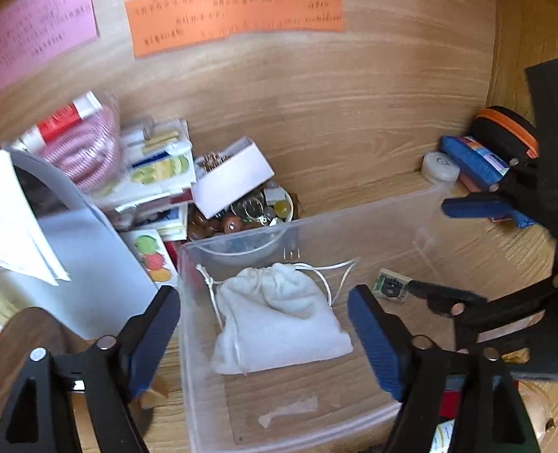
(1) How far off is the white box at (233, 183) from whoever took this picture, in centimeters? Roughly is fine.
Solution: 22
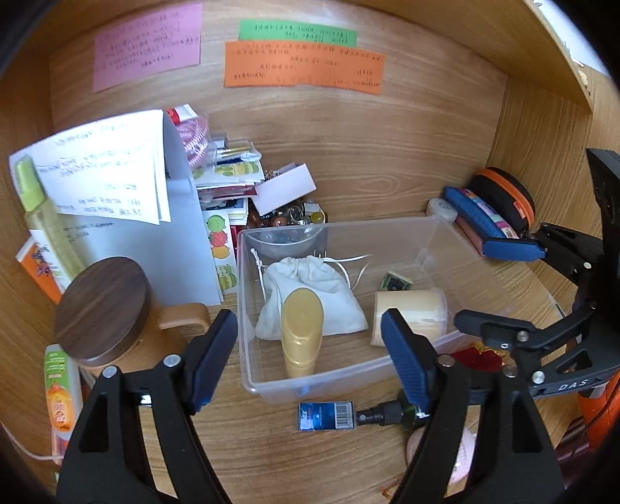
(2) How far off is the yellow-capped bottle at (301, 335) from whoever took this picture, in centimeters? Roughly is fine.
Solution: 13
